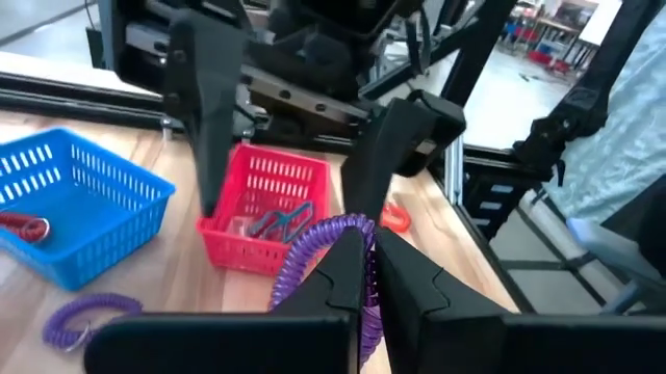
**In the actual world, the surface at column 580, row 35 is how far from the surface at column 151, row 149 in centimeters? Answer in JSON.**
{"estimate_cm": 465.0}

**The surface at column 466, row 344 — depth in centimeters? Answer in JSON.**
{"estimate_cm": 4.3}

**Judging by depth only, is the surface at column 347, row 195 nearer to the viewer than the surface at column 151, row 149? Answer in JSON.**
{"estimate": true}

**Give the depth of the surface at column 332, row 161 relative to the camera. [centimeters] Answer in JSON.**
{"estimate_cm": 53.9}

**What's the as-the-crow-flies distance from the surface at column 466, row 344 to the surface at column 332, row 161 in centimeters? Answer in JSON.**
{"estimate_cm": 50.1}

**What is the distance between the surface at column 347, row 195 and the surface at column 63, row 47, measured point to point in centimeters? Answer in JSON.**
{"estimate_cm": 274.2}

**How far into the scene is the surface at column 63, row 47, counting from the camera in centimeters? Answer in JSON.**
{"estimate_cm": 210.9}

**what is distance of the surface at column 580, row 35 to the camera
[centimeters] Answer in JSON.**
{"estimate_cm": 365.7}

